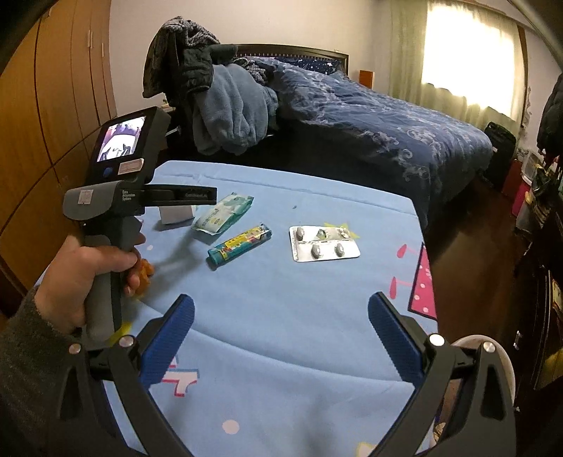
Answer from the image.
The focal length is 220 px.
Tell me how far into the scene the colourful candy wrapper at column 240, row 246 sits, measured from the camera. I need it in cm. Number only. 24.6
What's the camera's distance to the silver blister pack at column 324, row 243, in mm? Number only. 263
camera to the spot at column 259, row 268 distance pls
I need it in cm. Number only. 23.5
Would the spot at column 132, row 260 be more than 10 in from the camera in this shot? no
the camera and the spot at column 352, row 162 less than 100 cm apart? yes
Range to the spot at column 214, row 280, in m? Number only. 0.220
